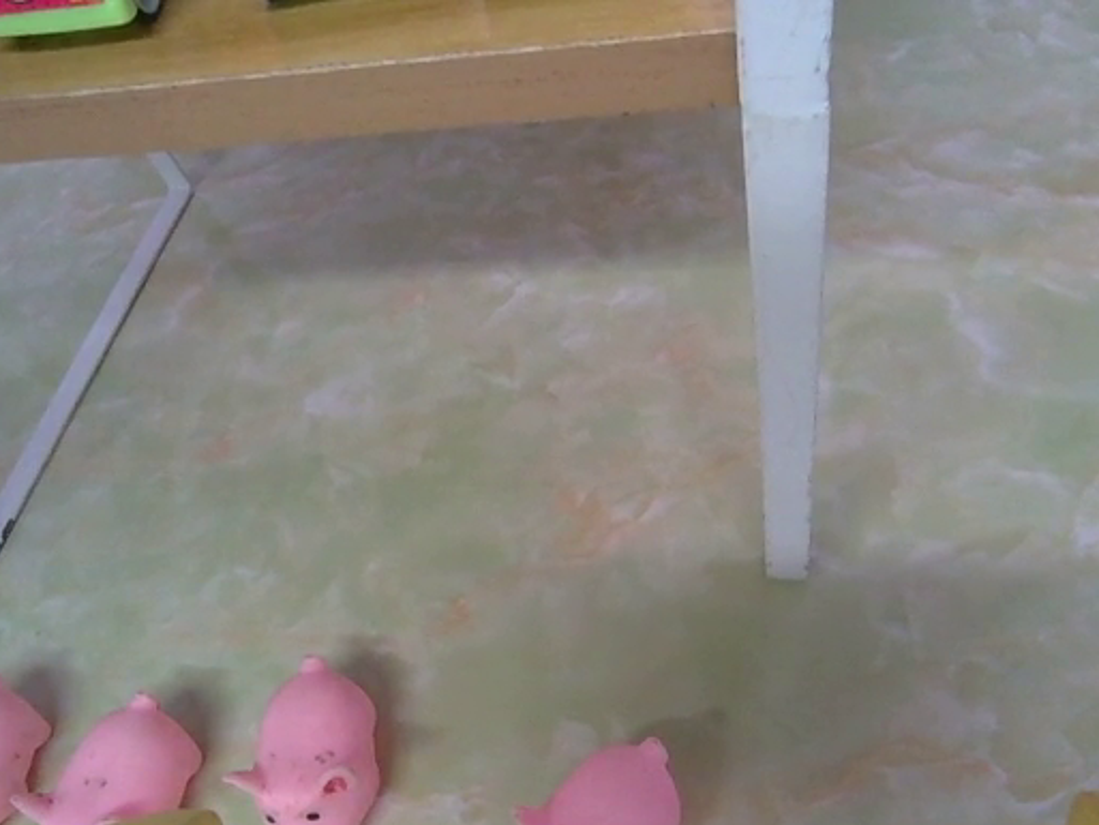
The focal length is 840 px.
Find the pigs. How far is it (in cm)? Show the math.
Location: (313, 755)
Edges: (261, 731), (375, 800)
Apparent size = √((375 - 261)² + (800 - 731)²) = 133 px
Actual size ≈ 3.5 cm
Distance = focal length · actual size / apparent size = 840 · 3.5 / 133 = 22.1 cm
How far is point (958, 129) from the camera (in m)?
0.33
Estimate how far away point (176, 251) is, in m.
0.37
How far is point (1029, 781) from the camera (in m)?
0.21
